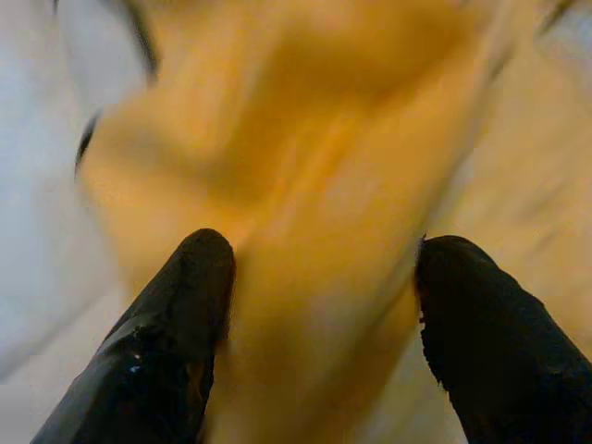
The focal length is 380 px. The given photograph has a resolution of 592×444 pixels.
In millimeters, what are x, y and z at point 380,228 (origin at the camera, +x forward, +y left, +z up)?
(84, -18, -2)

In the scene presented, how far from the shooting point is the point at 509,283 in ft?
0.24

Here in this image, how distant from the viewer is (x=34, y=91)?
19.1 centimetres

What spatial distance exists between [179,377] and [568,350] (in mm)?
64

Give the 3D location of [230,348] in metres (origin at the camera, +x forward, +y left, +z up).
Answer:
(0.084, 0.016, -0.029)

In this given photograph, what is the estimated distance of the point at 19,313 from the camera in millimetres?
155

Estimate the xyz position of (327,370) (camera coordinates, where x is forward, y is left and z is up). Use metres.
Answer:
(0.082, -0.006, -0.034)

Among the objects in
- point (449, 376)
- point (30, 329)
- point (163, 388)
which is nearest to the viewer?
point (163, 388)

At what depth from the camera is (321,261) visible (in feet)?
0.28

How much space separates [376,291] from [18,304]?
0.511 ft

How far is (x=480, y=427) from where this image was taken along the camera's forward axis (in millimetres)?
69

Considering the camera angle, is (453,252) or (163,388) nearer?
(163,388)

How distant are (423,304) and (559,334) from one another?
30mm

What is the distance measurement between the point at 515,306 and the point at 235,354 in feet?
0.19

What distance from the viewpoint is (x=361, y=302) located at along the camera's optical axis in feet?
0.27

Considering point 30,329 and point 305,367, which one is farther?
point 30,329

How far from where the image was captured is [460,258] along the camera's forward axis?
0.273 ft

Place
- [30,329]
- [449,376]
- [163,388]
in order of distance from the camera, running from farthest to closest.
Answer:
[30,329]
[449,376]
[163,388]

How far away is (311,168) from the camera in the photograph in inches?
3.92

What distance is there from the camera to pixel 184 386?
0.208 feet

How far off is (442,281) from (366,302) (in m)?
0.02
